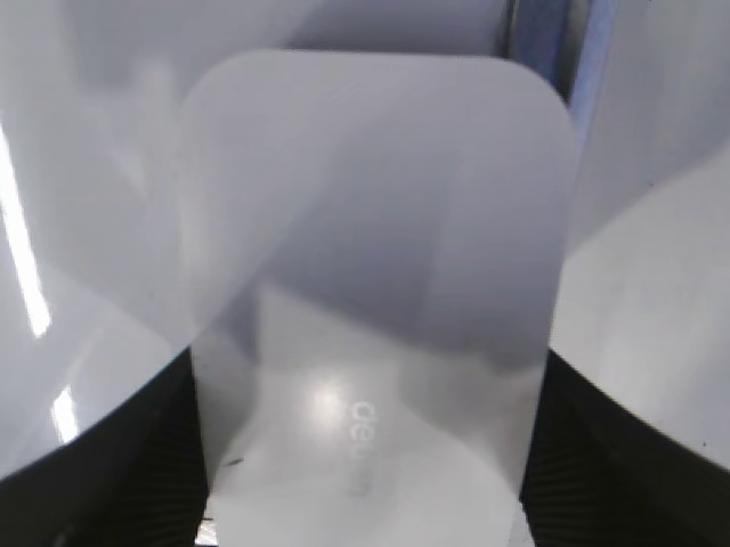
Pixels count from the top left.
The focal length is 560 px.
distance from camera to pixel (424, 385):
10 cm
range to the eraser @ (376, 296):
9 cm
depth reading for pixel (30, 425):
17 cm
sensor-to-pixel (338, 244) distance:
9 cm
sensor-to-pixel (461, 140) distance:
8 cm
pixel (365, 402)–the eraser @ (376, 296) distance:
2 cm
